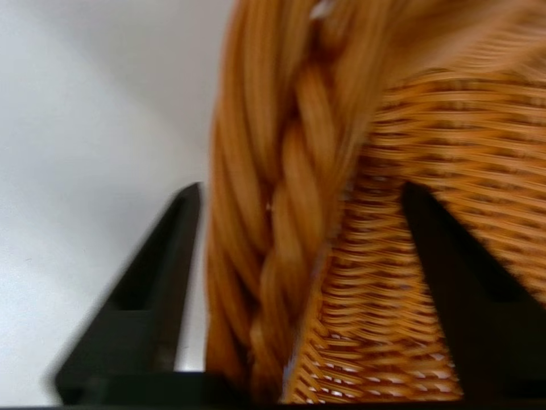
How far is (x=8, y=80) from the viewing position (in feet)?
0.362

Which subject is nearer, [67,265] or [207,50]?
[207,50]

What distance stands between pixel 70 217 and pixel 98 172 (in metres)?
0.022

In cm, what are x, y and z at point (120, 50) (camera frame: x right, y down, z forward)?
(-4.6, -4.6, 11.1)

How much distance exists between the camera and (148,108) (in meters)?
0.121

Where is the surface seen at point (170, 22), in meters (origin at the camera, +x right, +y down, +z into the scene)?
(-0.030, -0.054, 0.109)

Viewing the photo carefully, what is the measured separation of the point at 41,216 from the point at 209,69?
8.1 cm

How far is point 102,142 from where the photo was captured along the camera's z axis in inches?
4.87

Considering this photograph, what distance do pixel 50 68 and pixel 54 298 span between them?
9.3 centimetres

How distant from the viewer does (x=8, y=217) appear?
5.20 inches

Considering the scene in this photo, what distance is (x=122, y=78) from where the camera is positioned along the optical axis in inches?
4.52

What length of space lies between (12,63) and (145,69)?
3.7cm

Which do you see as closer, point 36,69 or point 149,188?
point 36,69

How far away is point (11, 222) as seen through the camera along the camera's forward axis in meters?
0.133

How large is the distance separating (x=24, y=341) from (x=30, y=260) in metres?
0.045

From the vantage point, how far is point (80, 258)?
145 mm

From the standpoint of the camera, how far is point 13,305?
0.152 m

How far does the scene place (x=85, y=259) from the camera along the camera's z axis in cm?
14.6

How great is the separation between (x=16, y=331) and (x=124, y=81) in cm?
12.6

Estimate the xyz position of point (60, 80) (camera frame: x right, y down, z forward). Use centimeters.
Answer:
(-6.5, -3.8, 11.2)

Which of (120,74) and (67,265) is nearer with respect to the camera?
(120,74)
